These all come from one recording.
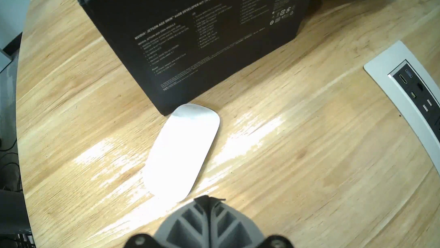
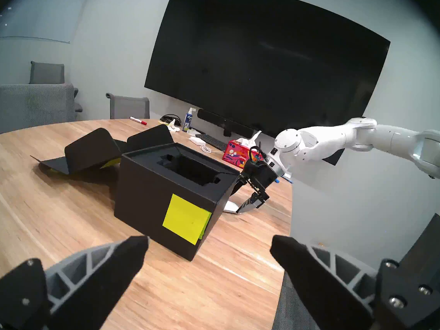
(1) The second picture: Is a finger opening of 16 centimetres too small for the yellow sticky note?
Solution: No.
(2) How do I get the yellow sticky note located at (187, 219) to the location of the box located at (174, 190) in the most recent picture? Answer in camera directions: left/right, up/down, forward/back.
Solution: Left by 2.0 centimetres / up by 5.5 centimetres / back by 1.1 centimetres.
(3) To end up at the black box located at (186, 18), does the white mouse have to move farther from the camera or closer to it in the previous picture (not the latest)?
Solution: Closer.
